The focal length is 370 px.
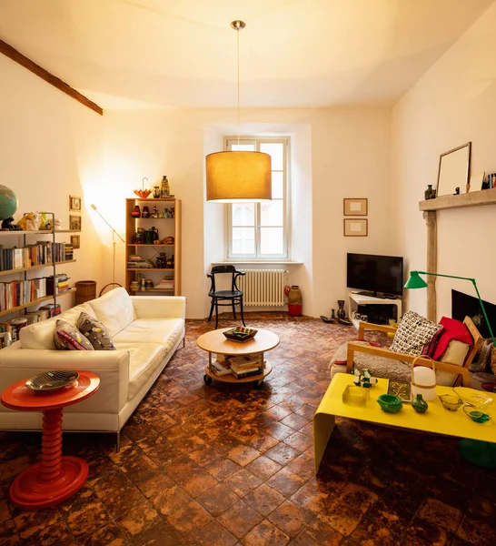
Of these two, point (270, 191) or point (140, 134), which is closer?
point (270, 191)

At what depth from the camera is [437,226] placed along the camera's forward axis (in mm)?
4344

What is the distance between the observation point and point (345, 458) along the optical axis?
242 centimetres

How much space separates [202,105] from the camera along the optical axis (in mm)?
5773

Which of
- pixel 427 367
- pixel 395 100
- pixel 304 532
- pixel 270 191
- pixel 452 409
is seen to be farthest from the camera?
pixel 395 100

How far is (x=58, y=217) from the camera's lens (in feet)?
16.2

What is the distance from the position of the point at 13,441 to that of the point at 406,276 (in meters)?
4.93

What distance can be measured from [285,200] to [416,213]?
95.3 inches

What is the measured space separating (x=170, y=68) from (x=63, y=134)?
5.72ft

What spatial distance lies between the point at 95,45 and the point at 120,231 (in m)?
2.89

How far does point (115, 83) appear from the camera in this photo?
16.1ft

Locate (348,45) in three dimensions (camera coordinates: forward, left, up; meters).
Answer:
(3.86, -1.04, 2.36)

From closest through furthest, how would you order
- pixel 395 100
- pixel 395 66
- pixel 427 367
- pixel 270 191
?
1. pixel 427 367
2. pixel 270 191
3. pixel 395 66
4. pixel 395 100

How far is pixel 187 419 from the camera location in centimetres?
293

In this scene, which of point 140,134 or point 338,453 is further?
point 140,134

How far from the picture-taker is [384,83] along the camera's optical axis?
4879 mm

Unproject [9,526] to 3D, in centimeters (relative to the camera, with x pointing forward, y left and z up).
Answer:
(186, 119, -127)

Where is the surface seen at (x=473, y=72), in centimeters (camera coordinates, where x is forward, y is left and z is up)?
(352, -214, 190)

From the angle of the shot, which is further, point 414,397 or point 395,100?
point 395,100

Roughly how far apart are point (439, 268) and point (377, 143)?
8.38 feet

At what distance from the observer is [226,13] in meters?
3.31

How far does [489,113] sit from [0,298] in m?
4.83

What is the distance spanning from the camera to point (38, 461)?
2.36 metres
